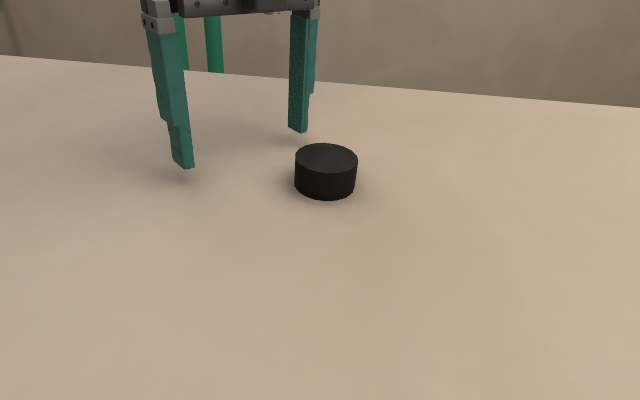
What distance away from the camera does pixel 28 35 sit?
8.774ft

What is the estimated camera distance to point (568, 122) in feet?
1.908

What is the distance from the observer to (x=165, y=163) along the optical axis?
404 mm

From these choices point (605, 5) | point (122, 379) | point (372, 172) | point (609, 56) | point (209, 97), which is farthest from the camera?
point (609, 56)

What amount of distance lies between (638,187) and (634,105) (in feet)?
10.079

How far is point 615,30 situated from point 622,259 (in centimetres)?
295.5

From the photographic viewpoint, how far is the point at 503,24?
2534mm

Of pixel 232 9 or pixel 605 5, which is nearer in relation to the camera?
pixel 232 9

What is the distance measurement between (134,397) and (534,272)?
28.5 cm

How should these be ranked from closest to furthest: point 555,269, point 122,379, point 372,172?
point 122,379, point 555,269, point 372,172

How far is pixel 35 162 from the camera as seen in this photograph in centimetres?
38.8

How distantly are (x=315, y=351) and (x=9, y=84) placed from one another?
1.902 ft

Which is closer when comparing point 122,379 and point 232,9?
point 122,379

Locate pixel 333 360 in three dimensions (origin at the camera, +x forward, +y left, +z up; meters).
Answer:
(0.234, -0.008, -0.094)

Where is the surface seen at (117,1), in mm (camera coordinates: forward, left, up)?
(2538, 1286, 1261)

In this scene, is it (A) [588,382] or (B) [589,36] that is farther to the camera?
(B) [589,36]

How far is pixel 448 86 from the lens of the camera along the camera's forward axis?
2.767m

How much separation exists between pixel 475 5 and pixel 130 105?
254.6 centimetres

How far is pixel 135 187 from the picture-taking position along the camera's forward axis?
0.365m

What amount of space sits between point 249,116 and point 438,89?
2.531 meters

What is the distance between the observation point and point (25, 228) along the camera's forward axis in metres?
0.309

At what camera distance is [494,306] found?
27.7cm

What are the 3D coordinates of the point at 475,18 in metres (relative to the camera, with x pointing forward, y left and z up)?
(2.520, -0.981, 1.145)
